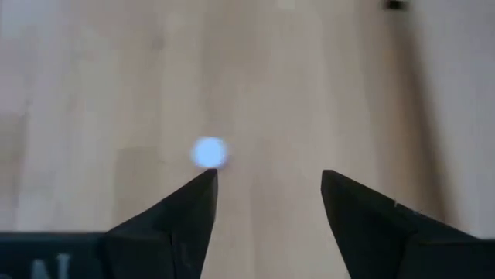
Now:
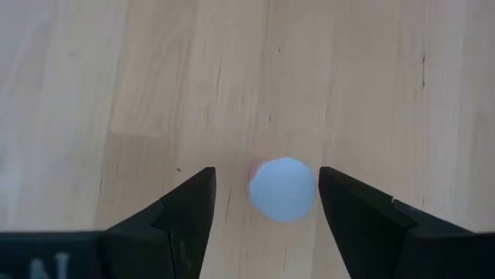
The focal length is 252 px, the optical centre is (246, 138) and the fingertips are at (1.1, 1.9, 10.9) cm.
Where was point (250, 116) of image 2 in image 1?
[200, 127]
